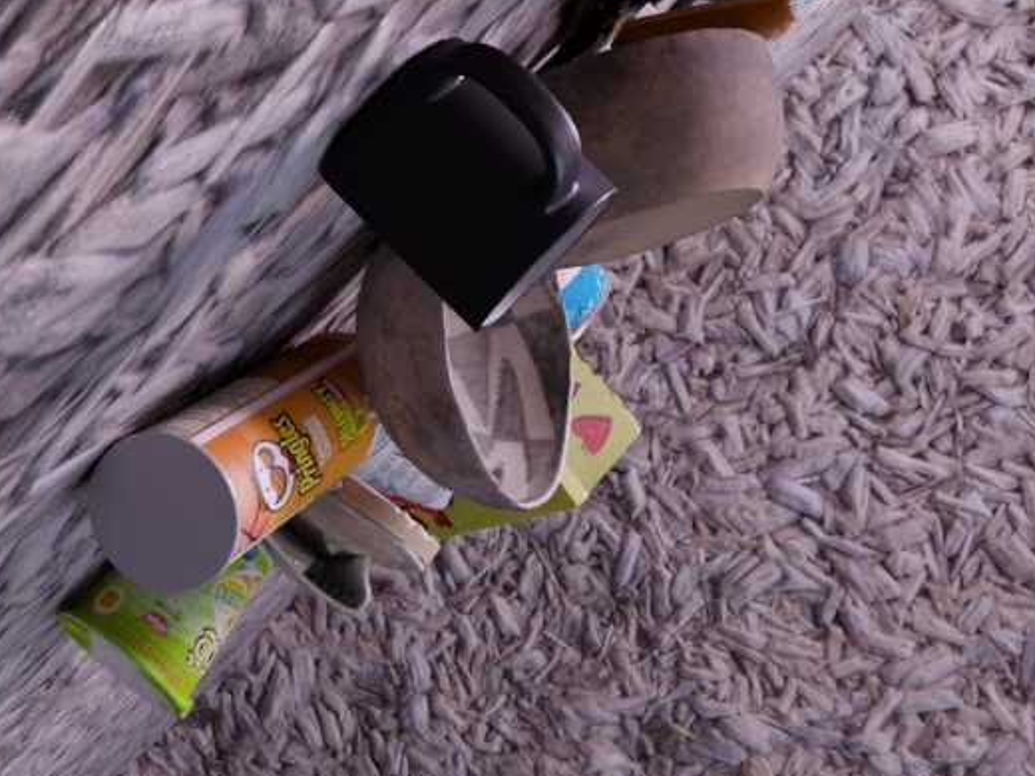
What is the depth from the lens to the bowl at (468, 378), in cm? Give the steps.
Opposite edges: (545, 272), (544, 502)
Physical size across the view ≈ 12.1 cm
Apparent size = √((545 - 544)² + (502 - 272)²) = 230 px
Focal length ≈ 1830 px
Depth = focal length × physical size / apparent size = 1830 × 12.1 / 230 = 96.3 cm
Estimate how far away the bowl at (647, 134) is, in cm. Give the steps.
Opposite edges: (540, 79), (778, 79)
Physical size across the view ≈ 11.5 cm
Apparent size = 778 - 540 = 238 px
Depth = focal length × physical size / apparent size = 1830 × 11.5 / 238 = 88.4 cm
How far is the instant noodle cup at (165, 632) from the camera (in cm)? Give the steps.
Opposite edges: (262, 550), (169, 708)
Physical size across the view ≈ 11.3 cm
Apparent size = √((262 - 169)² + (708 - 550)²) = 183 px
Depth = focal length × physical size / apparent size = 1830 × 11.3 / 183 = 113.0 cm
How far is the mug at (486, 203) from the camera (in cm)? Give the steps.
Opposite edges: (381, 81), (557, 265)
Physical size across the view ≈ 9.7 cm
Apparent size = √((557 - 381)² + (265 - 81)²) = 255 px
Depth = focal length × physical size / apparent size = 1830 × 9.7 / 255 = 69.6 cm
